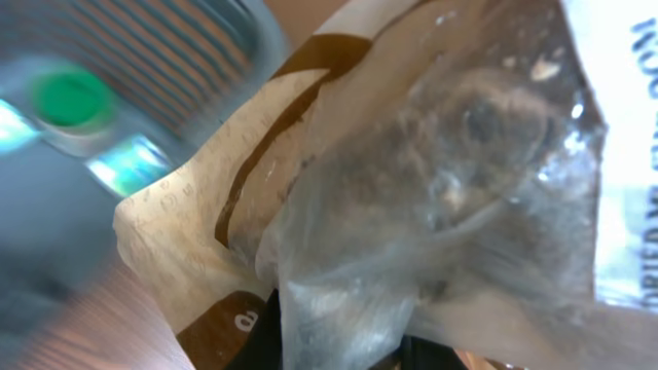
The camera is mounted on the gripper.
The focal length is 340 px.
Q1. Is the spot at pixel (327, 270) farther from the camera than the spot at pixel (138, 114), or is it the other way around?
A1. the spot at pixel (138, 114)

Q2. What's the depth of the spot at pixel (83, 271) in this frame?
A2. 36.2 cm

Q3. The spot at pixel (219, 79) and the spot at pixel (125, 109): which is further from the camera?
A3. the spot at pixel (125, 109)

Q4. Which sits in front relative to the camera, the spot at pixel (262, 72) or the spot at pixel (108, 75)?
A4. the spot at pixel (262, 72)

